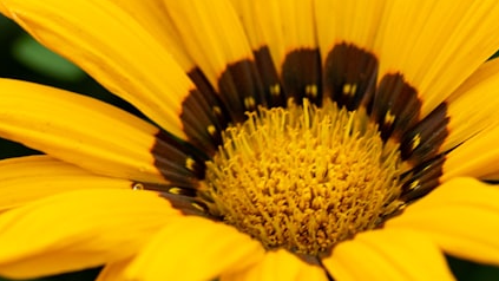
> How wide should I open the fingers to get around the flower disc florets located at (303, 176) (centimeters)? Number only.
1.9
